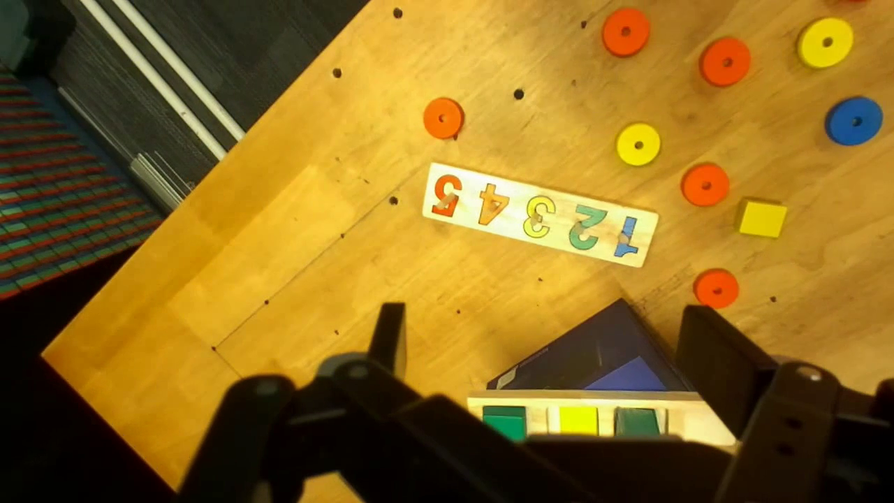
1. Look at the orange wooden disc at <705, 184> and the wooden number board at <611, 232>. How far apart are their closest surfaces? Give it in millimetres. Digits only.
28
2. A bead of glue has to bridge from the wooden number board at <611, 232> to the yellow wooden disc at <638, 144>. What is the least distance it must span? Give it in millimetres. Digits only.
37
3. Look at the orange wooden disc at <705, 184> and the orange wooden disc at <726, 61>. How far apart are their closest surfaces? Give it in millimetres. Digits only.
65
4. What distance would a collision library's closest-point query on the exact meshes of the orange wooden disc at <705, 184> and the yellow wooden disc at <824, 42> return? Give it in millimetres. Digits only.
99
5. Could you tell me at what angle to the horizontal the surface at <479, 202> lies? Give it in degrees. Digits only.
1
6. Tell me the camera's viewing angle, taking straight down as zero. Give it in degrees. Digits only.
20
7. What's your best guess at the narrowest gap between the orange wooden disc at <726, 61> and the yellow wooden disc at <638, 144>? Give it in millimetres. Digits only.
55
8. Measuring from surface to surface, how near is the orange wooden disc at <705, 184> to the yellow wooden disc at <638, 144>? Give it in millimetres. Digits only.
33
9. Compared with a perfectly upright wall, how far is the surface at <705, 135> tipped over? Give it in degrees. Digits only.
90
